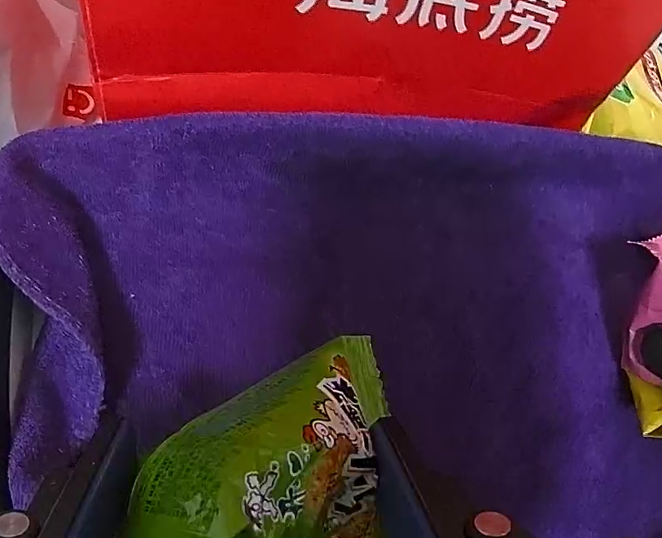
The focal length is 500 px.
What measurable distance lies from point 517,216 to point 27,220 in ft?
0.650

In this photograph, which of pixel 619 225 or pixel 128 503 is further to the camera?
pixel 619 225

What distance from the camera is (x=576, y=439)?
0.575 feet

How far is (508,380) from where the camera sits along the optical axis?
0.181 metres

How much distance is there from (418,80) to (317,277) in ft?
0.273

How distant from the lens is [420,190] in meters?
0.204

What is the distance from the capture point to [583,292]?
21.4cm

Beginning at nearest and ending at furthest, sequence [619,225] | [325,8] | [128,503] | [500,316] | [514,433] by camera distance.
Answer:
[128,503] < [325,8] < [514,433] < [500,316] < [619,225]

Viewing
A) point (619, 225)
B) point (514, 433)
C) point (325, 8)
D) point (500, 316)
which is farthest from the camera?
point (619, 225)

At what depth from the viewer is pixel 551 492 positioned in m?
0.163

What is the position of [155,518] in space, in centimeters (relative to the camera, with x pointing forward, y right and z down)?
(7.9, -3.1, 4.6)

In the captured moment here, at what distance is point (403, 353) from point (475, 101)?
0.105 m

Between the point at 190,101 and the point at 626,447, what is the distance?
222mm

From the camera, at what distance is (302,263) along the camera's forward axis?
18.1cm

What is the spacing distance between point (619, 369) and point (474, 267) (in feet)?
0.286

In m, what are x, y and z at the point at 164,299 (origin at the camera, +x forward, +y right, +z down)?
(0.162, -0.056, 0.010)

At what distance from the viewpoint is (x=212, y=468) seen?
0.261 ft

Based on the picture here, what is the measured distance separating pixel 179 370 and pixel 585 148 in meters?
0.209

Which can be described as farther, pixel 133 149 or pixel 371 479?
pixel 133 149

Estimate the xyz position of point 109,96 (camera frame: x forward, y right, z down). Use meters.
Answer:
(0.153, -0.074, -0.061)

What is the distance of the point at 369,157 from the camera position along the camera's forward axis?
18.8 centimetres

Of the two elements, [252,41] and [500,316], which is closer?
[252,41]

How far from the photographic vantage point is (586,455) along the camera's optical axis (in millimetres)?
172
